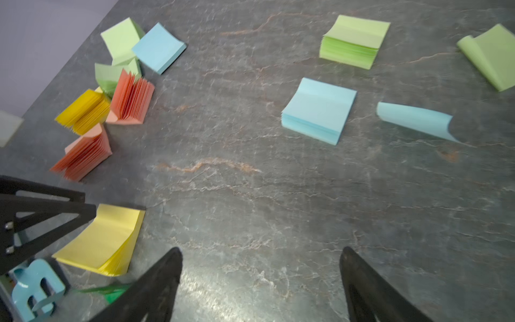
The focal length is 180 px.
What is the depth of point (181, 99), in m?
0.325
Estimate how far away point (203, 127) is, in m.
0.293
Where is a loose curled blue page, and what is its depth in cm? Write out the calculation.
Location: (415, 119)
Endpoints: (416, 130), (422, 108)
Apparent span = sqrt((422 - 416)**2 + (130 - 108)**2) = 23 px
Real span ~ 2.6 cm
Distance from the camera = focal length * real span / apparent span = 180 * 2.6 / 23 = 20.3 cm
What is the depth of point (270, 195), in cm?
23.2
